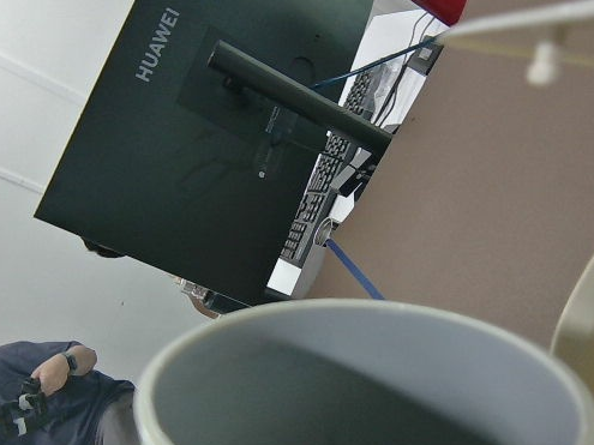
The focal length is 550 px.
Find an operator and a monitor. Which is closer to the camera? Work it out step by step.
Operator: at (57, 431), depth ≈ 181.4 cm
Monitor: at (213, 137), depth ≈ 75.3 cm
Compare the depths: 75.3 < 181.4
Answer: monitor
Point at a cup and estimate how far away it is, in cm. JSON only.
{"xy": [370, 438], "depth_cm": 14.4}
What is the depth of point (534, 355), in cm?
12.0
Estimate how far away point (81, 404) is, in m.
1.840
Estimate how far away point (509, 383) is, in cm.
12.5
